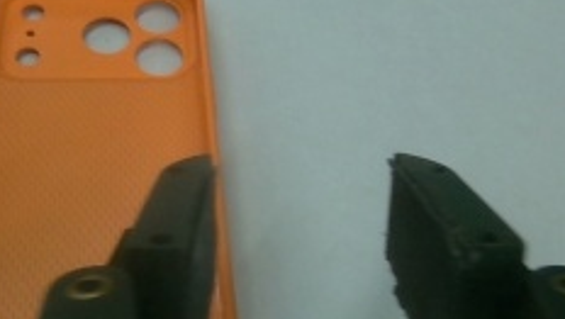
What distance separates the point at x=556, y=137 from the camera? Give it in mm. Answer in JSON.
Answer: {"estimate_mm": 207}
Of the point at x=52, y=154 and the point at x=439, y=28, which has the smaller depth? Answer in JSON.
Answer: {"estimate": "point at x=52, y=154"}
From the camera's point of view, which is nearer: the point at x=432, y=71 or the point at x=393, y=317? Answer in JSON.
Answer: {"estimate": "point at x=393, y=317"}
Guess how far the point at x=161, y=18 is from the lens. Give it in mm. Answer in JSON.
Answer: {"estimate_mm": 195}
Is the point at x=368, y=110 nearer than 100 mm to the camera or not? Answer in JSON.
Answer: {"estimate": false}
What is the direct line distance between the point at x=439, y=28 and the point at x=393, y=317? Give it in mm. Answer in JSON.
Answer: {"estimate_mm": 129}
